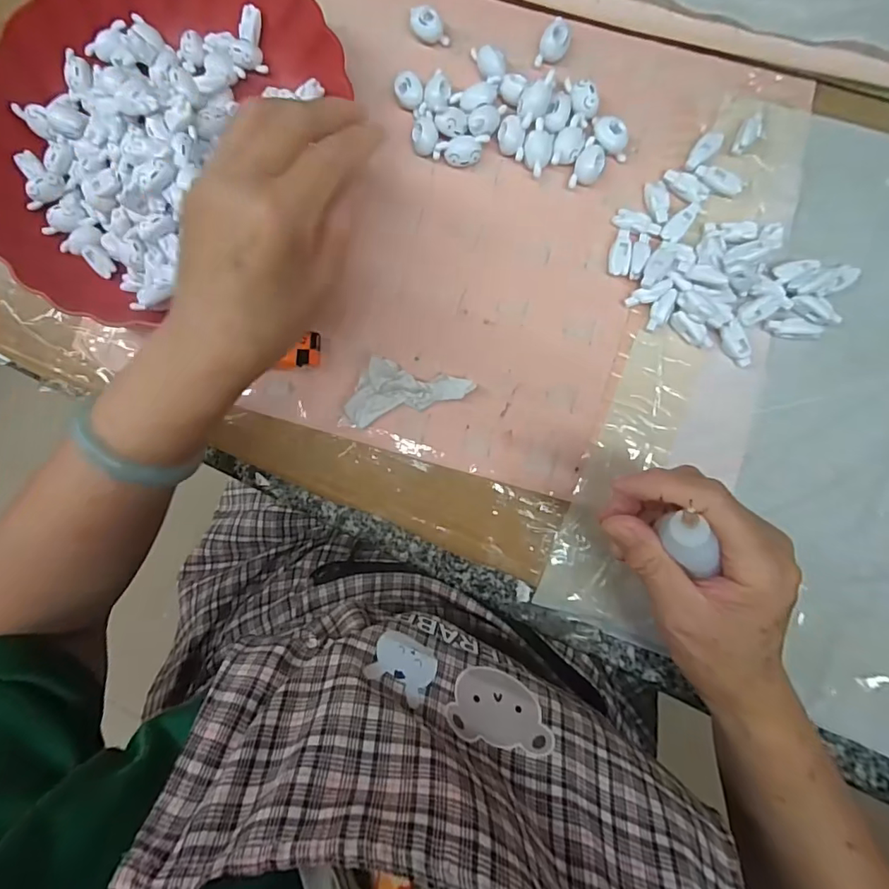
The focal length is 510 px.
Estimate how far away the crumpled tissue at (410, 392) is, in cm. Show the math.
Edges: (344, 419), (472, 381)
Real size: about 8.5 cm
Size in pixels = sqrt((472 - 344)^2 + (419 - 381)^2) = 134 px
Distance from the camera = focal length * real size / size in pixels = 510 * 8.5 / 134 = 32.4 cm
